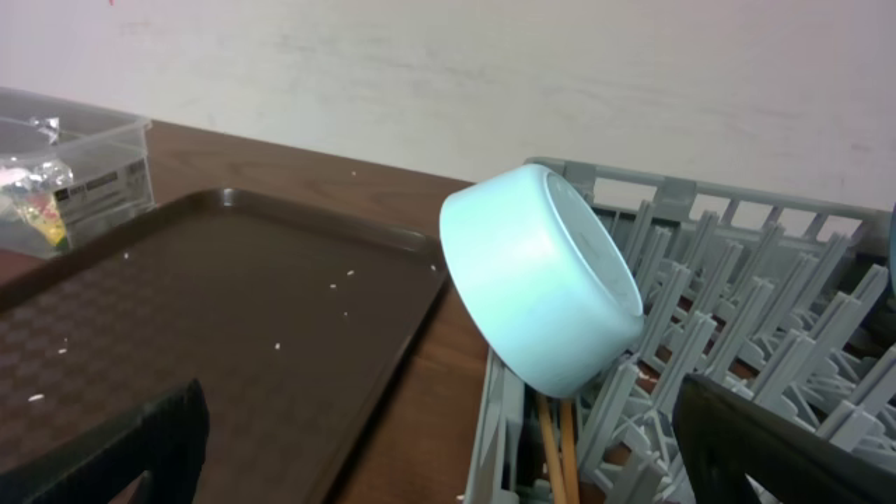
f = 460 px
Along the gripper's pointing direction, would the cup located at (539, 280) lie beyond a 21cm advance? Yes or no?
no
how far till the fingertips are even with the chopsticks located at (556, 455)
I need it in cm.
10.6cm ahead.
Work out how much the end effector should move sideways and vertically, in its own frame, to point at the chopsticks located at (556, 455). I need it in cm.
Go 6.1cm right and 13.3cm down.
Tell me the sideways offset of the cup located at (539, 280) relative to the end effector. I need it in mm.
39mm right or so.
